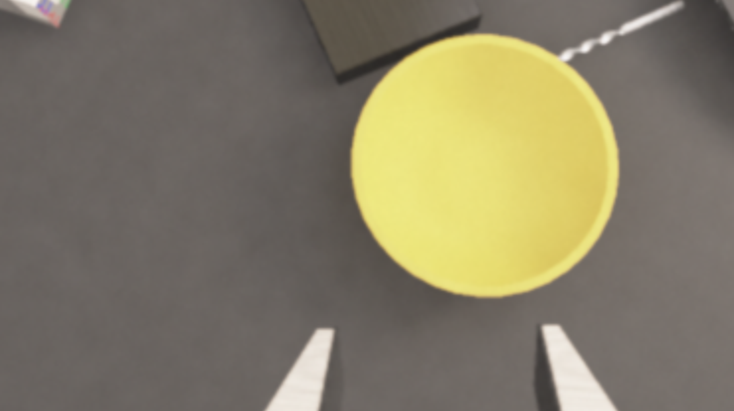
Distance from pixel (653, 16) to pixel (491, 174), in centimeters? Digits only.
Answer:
9.4
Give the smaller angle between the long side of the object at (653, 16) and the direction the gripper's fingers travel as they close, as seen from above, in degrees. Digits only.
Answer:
25
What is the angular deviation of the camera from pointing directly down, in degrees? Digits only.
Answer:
10
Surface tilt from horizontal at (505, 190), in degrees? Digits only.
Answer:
0
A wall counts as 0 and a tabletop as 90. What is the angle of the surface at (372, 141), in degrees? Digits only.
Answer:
28
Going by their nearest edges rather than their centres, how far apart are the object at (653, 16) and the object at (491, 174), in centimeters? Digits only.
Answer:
1.7
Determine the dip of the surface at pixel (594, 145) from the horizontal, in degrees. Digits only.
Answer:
64
